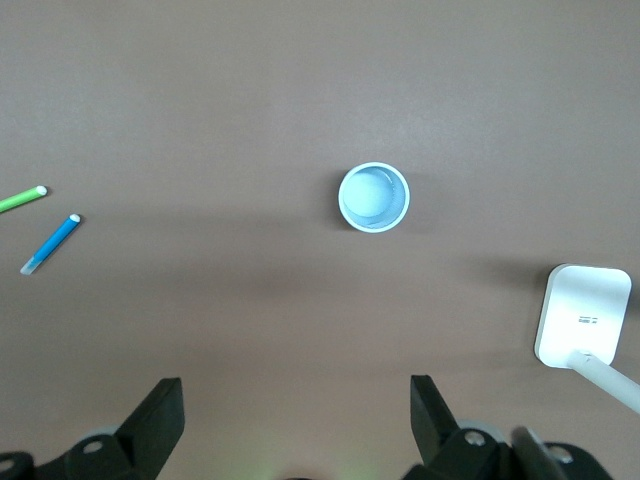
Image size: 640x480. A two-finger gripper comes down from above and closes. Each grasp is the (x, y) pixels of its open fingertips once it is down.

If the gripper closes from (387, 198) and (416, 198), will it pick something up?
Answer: Yes

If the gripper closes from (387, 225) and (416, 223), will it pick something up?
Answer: No

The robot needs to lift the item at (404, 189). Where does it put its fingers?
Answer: [[383, 179], [396, 162]]

